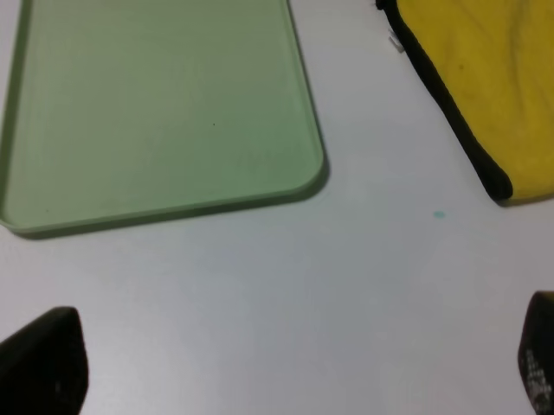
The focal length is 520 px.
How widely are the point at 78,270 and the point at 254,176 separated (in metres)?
0.135

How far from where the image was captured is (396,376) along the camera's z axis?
30.8 cm

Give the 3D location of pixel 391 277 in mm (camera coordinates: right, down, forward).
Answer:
(75, 48, 343)

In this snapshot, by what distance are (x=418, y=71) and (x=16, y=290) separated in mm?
342

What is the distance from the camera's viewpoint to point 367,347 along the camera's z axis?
1.042 ft

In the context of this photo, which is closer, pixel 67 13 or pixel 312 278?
pixel 312 278

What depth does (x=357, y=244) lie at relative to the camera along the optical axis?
357 millimetres

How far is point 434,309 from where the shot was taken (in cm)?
33.1

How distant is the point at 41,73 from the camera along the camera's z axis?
439 millimetres

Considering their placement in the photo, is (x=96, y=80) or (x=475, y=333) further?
(x=96, y=80)

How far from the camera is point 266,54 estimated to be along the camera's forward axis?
44.6 centimetres

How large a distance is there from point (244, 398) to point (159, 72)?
10.61 inches

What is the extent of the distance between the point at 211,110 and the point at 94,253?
0.141 m

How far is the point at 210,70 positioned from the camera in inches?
17.21

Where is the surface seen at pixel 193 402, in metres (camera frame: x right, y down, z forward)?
(-0.047, 0.113, 0.304)

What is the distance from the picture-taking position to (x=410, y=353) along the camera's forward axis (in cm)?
31.7

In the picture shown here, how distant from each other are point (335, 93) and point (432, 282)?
17.1 centimetres

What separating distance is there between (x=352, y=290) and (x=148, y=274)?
13.4cm

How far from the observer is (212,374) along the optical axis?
12.28 inches

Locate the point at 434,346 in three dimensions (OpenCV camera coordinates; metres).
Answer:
(0.095, 0.085, 0.318)
